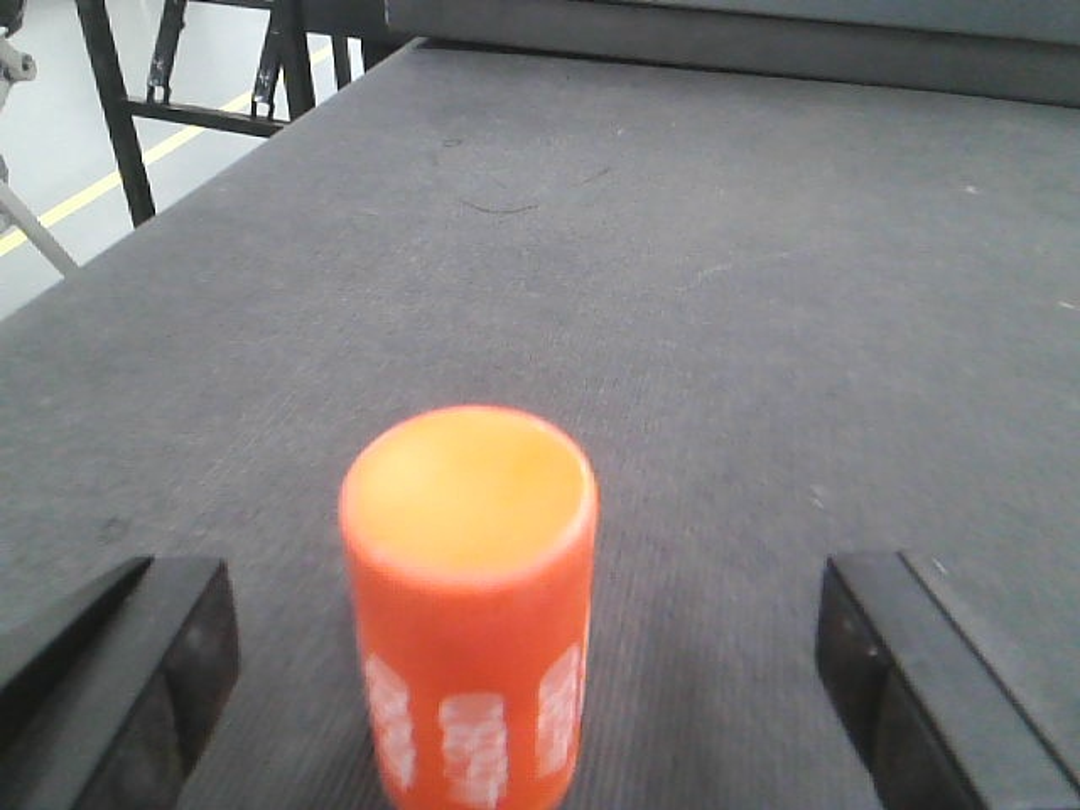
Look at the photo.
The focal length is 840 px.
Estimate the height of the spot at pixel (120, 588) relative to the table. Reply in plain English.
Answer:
Measured up from the table, the spot at pixel (120, 588) is at 92 millimeters.
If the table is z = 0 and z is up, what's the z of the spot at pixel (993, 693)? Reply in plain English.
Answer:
The spot at pixel (993, 693) is 103 millimeters above the table.
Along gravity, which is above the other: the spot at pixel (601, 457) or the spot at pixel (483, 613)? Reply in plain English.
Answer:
Of the spot at pixel (601, 457) and the spot at pixel (483, 613), the spot at pixel (483, 613) is higher.
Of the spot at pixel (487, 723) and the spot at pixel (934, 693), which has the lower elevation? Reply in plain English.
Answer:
Of the spot at pixel (487, 723) and the spot at pixel (934, 693), the spot at pixel (487, 723) is lower.
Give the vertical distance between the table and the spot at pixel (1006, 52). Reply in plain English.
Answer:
The spot at pixel (1006, 52) is 26 millimeters above the table.
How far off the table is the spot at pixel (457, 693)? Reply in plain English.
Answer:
Relative to the table, the height of the spot at pixel (457, 693) is 54 millimeters.
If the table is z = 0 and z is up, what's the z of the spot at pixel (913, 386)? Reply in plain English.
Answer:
The spot at pixel (913, 386) is 0 millimeters above the table.
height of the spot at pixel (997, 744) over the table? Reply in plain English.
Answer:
The spot at pixel (997, 744) is 105 millimeters above the table.
